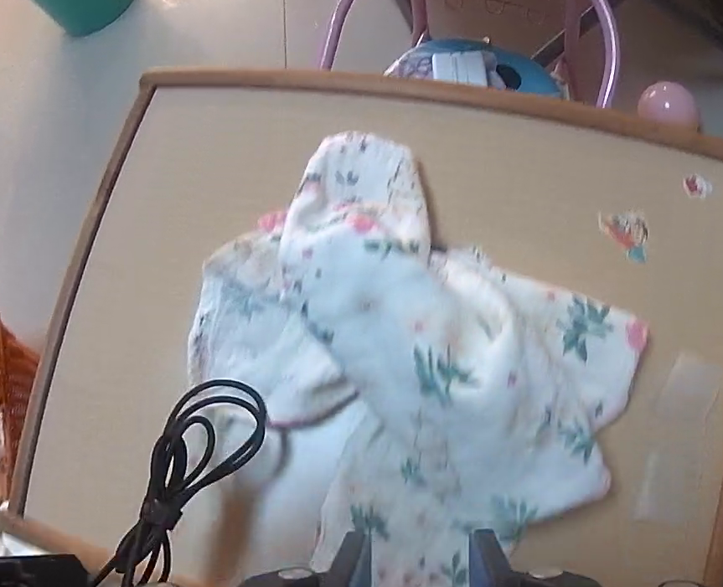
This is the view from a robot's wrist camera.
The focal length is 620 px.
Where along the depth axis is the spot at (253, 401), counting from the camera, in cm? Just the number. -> 37
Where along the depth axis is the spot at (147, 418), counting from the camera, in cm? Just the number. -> 39
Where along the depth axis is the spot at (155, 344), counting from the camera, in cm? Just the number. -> 40
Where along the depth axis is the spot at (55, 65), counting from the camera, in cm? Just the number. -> 118
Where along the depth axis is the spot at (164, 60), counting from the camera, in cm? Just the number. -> 111
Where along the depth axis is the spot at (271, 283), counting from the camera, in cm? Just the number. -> 39
